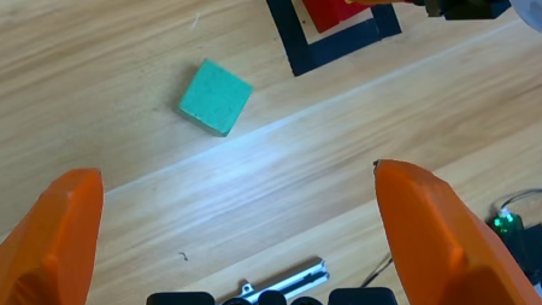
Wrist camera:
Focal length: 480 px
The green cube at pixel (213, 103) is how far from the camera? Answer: approximately 329 millimeters
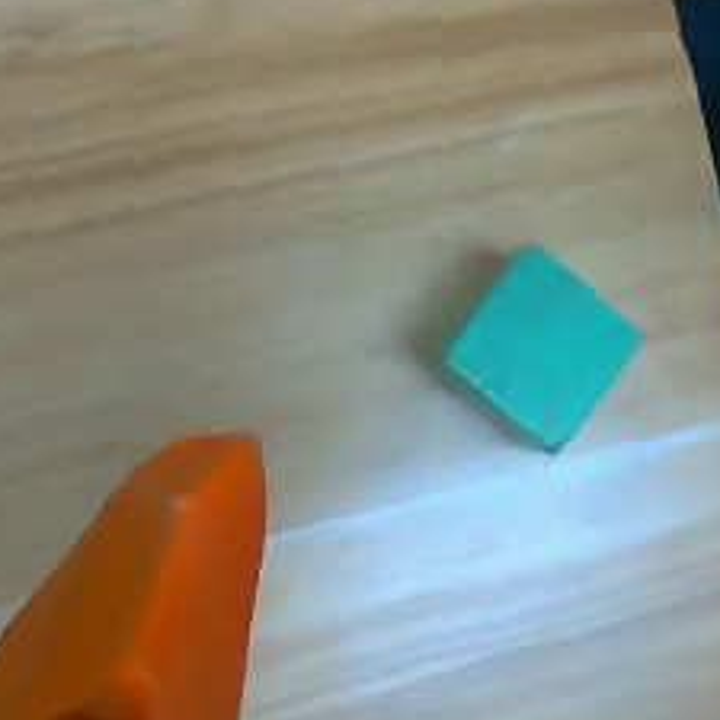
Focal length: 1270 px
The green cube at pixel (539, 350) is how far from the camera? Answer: approximately 328 millimeters
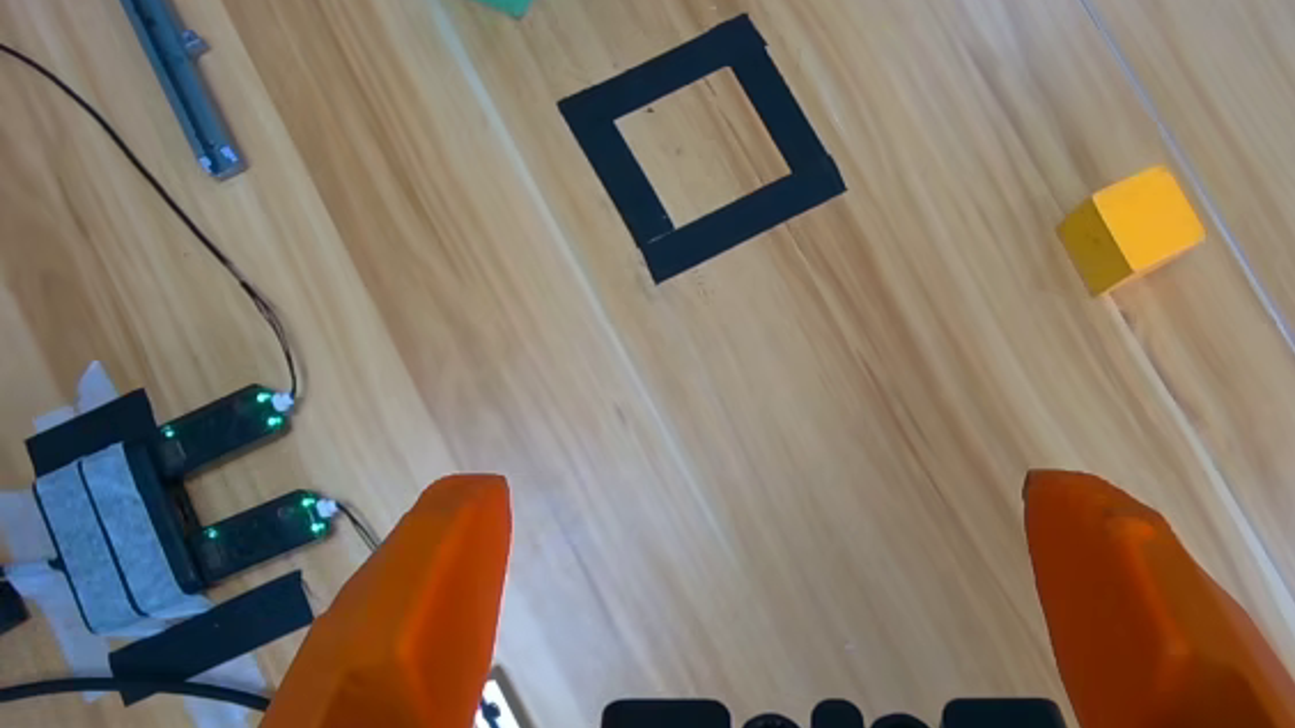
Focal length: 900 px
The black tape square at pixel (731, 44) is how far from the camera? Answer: approximately 435 millimeters
